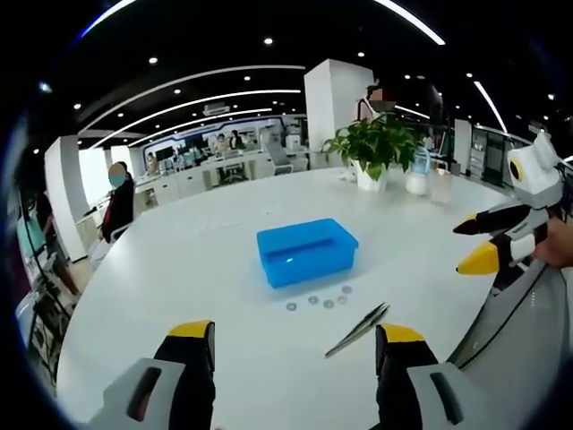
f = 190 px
Pushing the blue rectangular plastic container located at (301, 251) to the white pot located at (367, 184) moves it, in depth from the camera, farther
Vertical direction of the blue rectangular plastic container located at (301, 251) from the potted plant in the frame: down
The white pot located at (367, 184) is the target; the vertical direction the blue rectangular plastic container located at (301, 251) needs to travel in the image is up.
